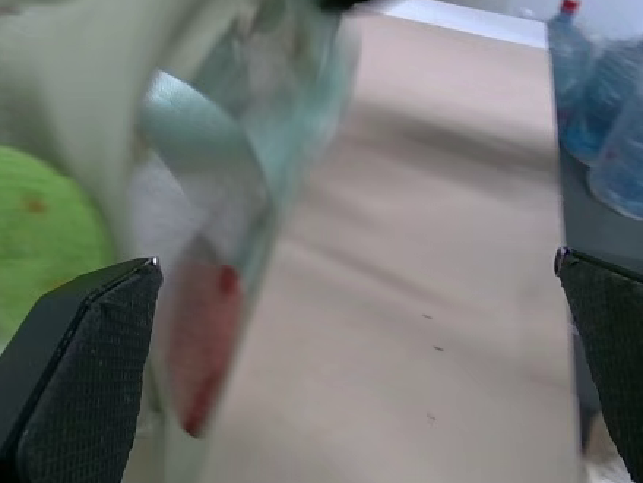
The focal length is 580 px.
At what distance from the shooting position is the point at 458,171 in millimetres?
389

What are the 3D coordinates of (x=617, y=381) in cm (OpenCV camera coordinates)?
(4.4, 2.1, 8.5)

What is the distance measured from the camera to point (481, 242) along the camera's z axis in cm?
33.3

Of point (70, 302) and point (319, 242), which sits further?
point (319, 242)

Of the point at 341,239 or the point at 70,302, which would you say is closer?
the point at 70,302

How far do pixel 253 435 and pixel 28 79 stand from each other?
15.2 cm

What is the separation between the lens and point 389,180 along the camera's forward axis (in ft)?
1.217

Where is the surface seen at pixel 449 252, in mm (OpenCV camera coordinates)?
(71, 6, 322)

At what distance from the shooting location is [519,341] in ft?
0.911

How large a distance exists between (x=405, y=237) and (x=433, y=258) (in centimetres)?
2.1

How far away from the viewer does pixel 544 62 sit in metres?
0.579

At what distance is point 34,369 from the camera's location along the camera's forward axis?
63mm

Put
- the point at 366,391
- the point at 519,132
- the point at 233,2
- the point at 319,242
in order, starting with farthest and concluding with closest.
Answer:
the point at 519,132 > the point at 319,242 > the point at 366,391 > the point at 233,2

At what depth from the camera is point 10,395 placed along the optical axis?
2.38 inches

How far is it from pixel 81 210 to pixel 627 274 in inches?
4.03

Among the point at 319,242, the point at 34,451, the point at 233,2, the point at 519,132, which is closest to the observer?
the point at 34,451

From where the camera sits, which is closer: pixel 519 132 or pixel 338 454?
pixel 338 454

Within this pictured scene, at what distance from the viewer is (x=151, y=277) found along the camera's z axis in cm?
9.6

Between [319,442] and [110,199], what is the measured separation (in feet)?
0.458

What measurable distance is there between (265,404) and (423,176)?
20.2 cm

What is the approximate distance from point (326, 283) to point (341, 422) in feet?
0.263

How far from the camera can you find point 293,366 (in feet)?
0.824

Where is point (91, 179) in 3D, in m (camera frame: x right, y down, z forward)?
(-0.050, -0.014, 0.124)
